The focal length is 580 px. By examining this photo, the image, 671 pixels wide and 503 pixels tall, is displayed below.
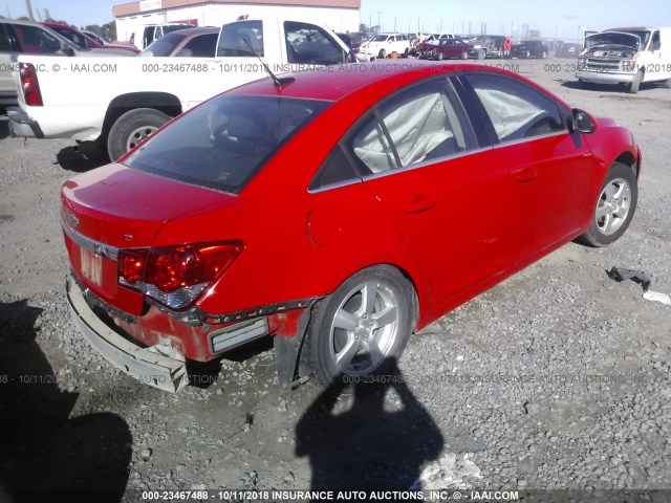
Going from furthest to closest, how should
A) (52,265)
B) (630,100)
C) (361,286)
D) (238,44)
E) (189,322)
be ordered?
(630,100), (238,44), (52,265), (361,286), (189,322)

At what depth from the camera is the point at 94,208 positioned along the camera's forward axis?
2717 millimetres

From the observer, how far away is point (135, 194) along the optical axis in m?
2.79

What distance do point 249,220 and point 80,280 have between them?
1.08 metres

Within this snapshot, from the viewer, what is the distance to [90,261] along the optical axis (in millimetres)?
2785

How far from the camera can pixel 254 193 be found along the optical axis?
2.65m

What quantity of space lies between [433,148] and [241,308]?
155 centimetres

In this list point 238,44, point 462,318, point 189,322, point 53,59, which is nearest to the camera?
point 189,322

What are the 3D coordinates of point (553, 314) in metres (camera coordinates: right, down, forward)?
(1.52, 0.44, 4.03)

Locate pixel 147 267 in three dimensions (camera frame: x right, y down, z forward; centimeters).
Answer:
(-80, 7, 246)

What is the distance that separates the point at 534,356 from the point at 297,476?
66.5 inches

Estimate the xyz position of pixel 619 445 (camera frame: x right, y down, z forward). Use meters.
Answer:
(1.36, 0.93, 2.77)

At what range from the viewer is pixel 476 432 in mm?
2904

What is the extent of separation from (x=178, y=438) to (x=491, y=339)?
2.01 meters

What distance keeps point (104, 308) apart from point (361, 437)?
4.64 ft

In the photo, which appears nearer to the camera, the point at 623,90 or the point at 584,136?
the point at 584,136

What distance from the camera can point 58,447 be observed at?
2809 millimetres

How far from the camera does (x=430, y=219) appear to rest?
3184 millimetres

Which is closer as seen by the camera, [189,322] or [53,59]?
[189,322]

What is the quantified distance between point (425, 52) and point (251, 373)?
3227 centimetres

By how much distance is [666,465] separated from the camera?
8.65 ft

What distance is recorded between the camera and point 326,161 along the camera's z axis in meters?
2.87

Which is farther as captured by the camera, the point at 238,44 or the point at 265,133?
the point at 238,44
